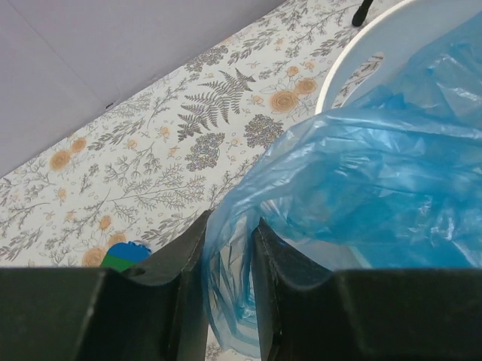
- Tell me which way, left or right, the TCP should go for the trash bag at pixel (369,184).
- right
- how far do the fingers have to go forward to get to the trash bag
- ~2.4 centimetres
